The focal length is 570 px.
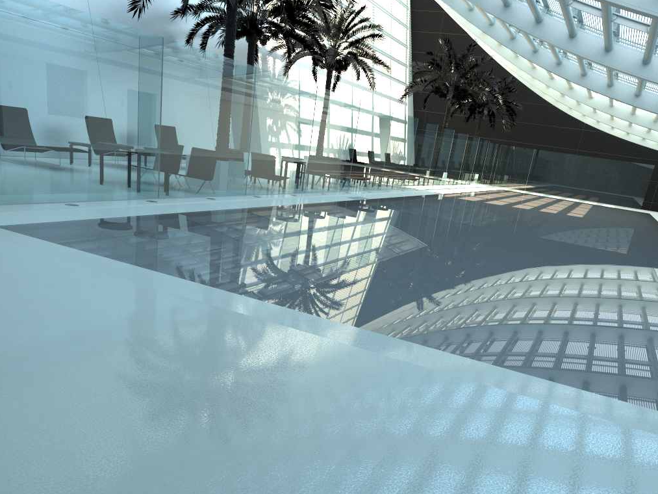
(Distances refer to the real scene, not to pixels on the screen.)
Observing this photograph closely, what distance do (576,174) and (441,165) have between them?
47.9 feet

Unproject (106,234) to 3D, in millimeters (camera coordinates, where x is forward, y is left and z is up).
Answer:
(7230, 2776, 140)

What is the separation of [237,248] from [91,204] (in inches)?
119

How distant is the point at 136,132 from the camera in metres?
10.0

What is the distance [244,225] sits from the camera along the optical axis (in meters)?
9.39

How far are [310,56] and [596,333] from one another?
25.3 metres

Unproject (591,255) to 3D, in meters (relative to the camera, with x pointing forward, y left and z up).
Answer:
(11.88, -5.43, -0.18)

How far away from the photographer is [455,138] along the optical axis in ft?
93.3

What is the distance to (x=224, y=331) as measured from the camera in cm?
419

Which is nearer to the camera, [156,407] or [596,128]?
[156,407]

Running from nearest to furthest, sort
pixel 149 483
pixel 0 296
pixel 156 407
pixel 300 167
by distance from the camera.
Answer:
pixel 149 483
pixel 156 407
pixel 0 296
pixel 300 167

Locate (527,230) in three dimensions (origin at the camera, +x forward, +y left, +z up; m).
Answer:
(14.94, -5.13, 0.41)

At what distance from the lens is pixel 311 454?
8.62ft

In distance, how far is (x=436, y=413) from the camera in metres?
3.27

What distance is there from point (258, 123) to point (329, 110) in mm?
3493

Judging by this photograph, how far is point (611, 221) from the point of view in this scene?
75.0ft

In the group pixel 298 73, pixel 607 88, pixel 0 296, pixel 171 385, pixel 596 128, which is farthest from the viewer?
pixel 596 128

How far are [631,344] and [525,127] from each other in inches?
1447

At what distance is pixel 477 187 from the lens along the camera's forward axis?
34.5 metres

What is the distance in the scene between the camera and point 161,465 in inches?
93.6

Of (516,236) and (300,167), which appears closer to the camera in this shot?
(516,236)

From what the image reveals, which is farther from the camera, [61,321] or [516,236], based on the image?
[516,236]

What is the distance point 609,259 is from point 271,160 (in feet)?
25.5
